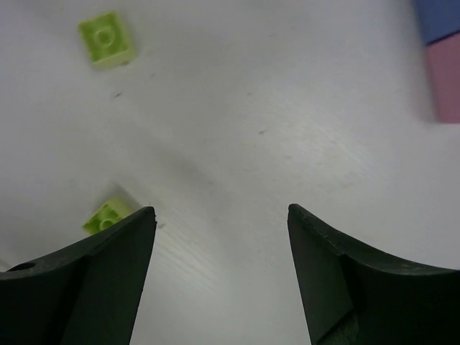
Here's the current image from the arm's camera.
Input: How far left or right of the fingertips is the lime brick located at column 104, row 35, in centimetres? Number only. Count left as positive.
Output: 8.7
Input: What's the approach-axis offset to the lime brick located at column 104, row 35 from the fingertips, in centimetres? Number only.
Output: 13.0
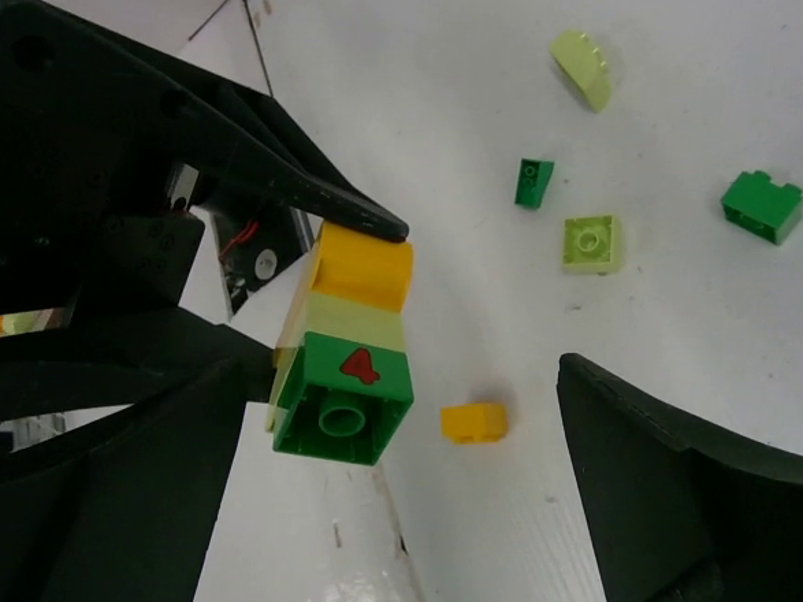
Input: How far left or right of the fingertips is the green brick located at column 591, row 238, in centimetres? Number only. Use signs: + is left.
Output: -11.2
Input: What's the approach-axis offset to the green brick located at column 591, row 238 from the fingertips, in centimetres? Number only.
Output: 16.1
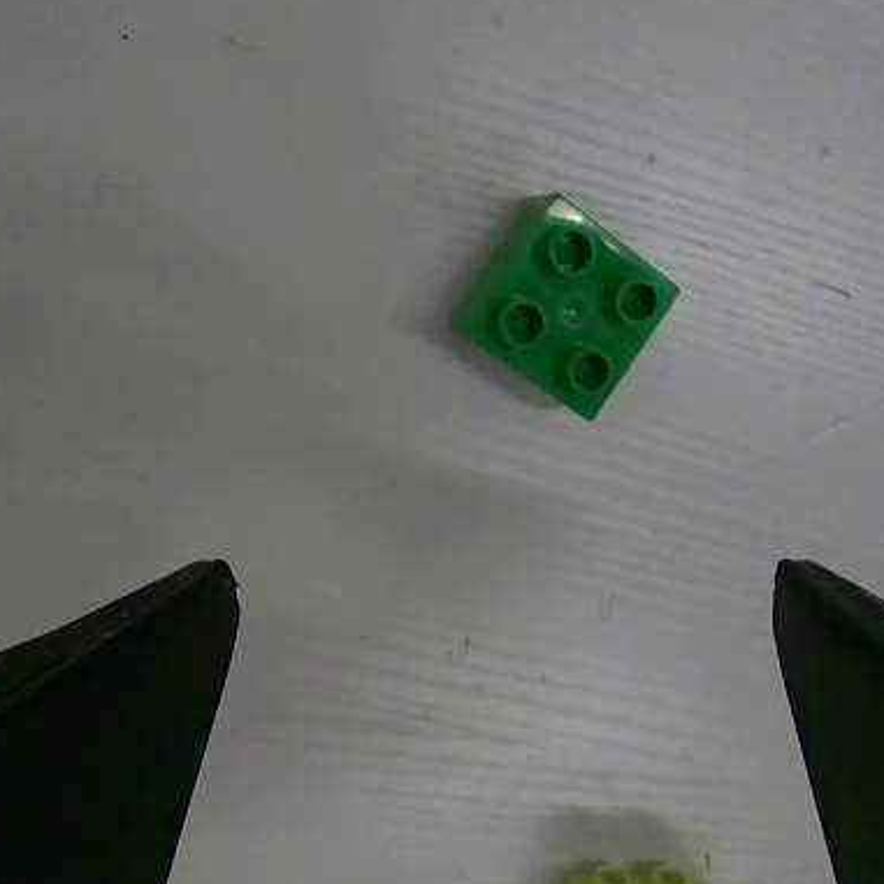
Input: How far left or right of the fingertips is the dark green lego located at column 564, row 305, in centimetres? Number only. Count left as positive.
Output: -1.2
Input: What's the approach-axis offset to the dark green lego located at column 564, row 305 from the fingertips, in centimetres? Number only.
Output: 5.2
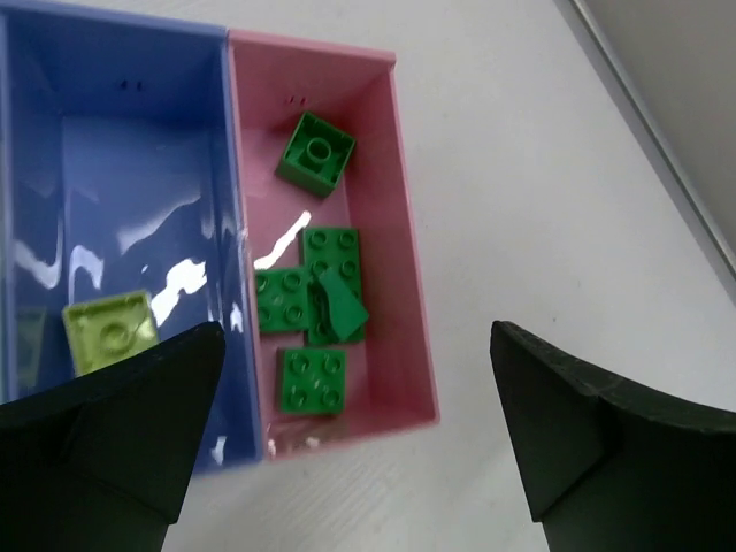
Input: How far left or right of the fingertips is the darker blue bin located at column 121, row 204, in centimetres? Number only. Count left as positive.
Output: 11.5
Input: What's the approach-axis offset to the pink bin located at column 284, row 77 from the fingertips, in centimetres? Number only.
Output: 12.0
